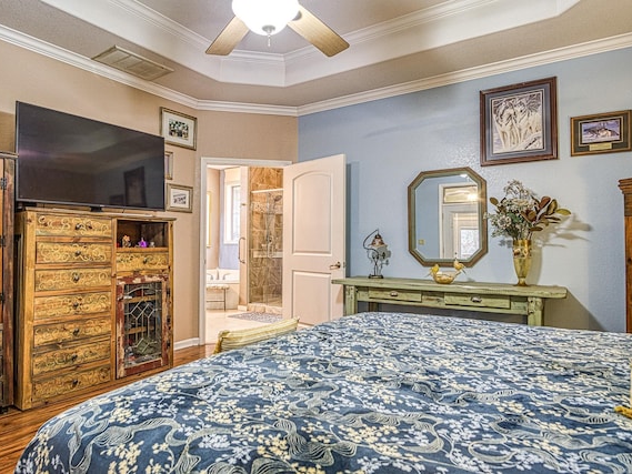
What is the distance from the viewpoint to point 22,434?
7.68ft

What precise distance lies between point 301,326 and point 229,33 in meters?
2.96

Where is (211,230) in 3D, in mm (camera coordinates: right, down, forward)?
(-2104, -134, 8059)

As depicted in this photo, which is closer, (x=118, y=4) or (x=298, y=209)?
(x=118, y=4)

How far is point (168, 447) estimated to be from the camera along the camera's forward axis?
0.81 metres

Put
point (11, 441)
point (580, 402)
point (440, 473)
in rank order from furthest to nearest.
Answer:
point (11, 441)
point (580, 402)
point (440, 473)

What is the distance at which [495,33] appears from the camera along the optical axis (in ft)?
10.2

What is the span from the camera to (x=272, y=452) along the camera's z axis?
2.54ft

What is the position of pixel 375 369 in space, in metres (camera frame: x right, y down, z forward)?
(0.19, 0.42, 1.29)

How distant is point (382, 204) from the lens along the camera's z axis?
4233 mm

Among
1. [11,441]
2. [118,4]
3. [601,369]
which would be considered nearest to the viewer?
[601,369]

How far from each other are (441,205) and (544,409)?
305 cm

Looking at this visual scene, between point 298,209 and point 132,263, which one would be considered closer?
point 132,263

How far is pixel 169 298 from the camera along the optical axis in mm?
3592

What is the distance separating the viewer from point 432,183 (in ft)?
12.9

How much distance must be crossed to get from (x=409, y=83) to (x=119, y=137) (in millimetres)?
2757

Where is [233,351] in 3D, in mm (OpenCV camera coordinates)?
(-302, 420, 1472)

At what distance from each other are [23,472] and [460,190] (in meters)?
3.66

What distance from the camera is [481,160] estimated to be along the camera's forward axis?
371cm

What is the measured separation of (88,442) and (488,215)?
3.32 m

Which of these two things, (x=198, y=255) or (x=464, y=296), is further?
(x=198, y=255)

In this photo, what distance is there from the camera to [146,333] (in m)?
3.46

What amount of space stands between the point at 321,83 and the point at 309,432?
12.2 ft
